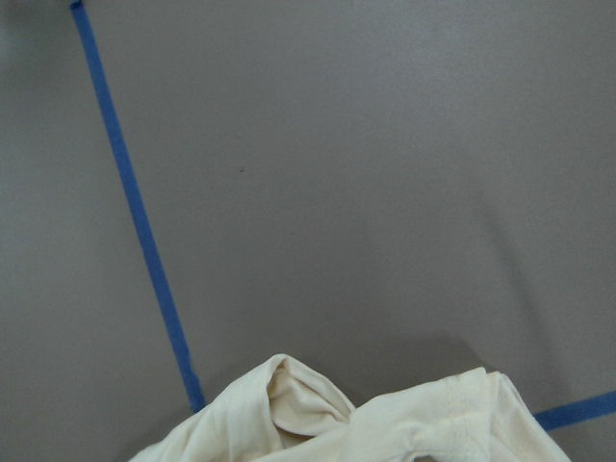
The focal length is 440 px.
Q: Is it the surface at (269, 185) or the surface at (332, 446) that's closer to the camera?
A: the surface at (332, 446)
Q: The surface at (496, 283) — depth?
A: ~239 mm
Q: Checking: how far is the surface at (596, 304) from the surface at (370, 250)?
A: ~119 mm
